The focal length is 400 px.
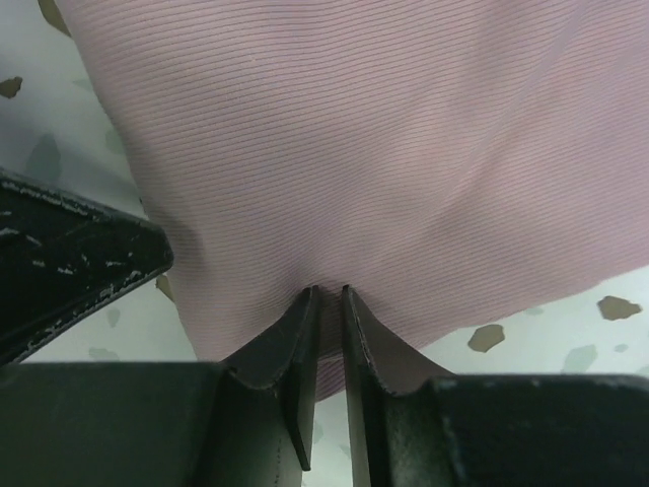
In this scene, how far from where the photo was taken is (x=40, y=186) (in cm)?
8.4

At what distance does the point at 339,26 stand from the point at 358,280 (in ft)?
0.28

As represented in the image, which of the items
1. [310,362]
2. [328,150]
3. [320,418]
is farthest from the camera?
[320,418]

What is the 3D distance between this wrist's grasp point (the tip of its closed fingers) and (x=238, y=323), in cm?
3.4

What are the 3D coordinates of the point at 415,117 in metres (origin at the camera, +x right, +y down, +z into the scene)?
(0.027, -0.043, 0.130)

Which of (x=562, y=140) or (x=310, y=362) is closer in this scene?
(x=310, y=362)

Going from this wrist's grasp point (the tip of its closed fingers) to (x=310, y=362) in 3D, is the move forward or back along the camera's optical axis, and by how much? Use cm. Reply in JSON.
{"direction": "back", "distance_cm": 4.3}

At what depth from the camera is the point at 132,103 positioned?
112 millimetres

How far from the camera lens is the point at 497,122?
0.442 feet

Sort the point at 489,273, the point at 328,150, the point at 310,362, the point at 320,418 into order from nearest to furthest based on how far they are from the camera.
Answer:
the point at 310,362 → the point at 328,150 → the point at 489,273 → the point at 320,418

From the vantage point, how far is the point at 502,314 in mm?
157

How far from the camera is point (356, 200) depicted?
13.7cm

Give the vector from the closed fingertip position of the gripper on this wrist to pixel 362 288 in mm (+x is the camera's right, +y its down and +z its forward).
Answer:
(13, -3, 1)

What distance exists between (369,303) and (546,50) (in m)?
0.10

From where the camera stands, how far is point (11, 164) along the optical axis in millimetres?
147

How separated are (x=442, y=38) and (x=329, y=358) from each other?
11.7 cm

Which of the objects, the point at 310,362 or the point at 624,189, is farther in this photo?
the point at 624,189

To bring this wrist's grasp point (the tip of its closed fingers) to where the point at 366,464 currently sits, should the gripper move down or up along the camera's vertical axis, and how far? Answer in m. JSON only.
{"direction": "down", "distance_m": 0.019}

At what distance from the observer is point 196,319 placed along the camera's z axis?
144mm

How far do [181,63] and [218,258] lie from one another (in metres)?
0.06

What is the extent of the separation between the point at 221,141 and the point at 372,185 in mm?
51

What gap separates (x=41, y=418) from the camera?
0.03m

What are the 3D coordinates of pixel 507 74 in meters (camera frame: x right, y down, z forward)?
(0.057, -0.057, 0.129)

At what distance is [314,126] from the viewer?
0.12 m

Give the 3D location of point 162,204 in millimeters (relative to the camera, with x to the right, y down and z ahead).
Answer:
(-54, -14, 126)

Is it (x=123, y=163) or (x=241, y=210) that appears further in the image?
(x=123, y=163)

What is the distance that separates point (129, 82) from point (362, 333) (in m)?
0.09
